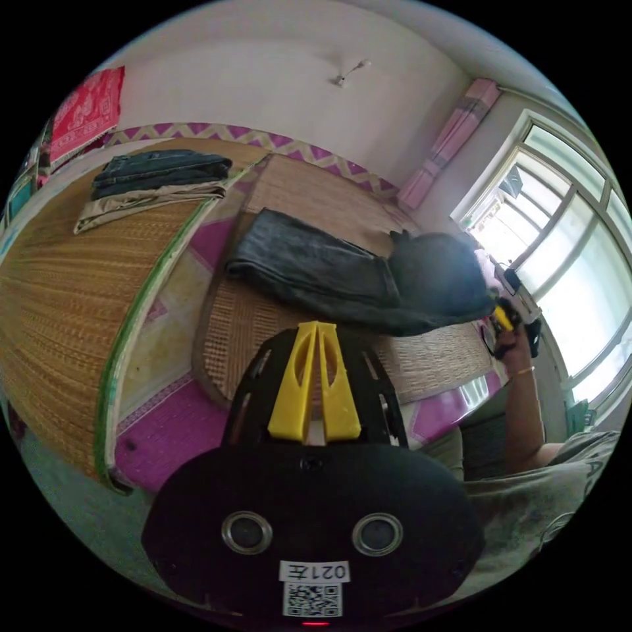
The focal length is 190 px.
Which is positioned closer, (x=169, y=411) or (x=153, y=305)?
(x=169, y=411)

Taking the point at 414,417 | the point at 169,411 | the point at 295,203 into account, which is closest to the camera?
the point at 169,411

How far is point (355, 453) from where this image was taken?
49 millimetres

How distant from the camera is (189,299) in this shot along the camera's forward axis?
23.8 centimetres

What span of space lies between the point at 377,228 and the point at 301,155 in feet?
4.228

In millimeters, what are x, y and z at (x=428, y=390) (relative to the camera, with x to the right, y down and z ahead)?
(217, 135, 319)

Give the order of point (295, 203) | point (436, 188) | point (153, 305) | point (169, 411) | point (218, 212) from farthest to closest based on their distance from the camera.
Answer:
point (436, 188) > point (295, 203) > point (218, 212) > point (153, 305) > point (169, 411)

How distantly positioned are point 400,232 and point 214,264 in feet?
3.418

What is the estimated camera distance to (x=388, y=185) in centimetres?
161.2

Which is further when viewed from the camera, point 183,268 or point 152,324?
point 183,268

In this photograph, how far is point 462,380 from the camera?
0.386 meters

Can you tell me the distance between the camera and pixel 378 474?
0.042 metres

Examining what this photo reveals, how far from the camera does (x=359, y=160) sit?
1.404 meters

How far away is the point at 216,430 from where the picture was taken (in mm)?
160

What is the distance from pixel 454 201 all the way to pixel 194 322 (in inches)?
77.97

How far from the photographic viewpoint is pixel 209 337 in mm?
210

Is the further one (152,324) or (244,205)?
(244,205)

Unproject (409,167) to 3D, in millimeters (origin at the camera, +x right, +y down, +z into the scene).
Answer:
(955, -1638, 1427)

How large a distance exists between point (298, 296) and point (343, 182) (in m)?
1.525

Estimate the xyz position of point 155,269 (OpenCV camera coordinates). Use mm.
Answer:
(-252, -81, 213)

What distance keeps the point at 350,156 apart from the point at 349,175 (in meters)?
0.202

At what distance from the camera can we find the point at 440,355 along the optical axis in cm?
40.4
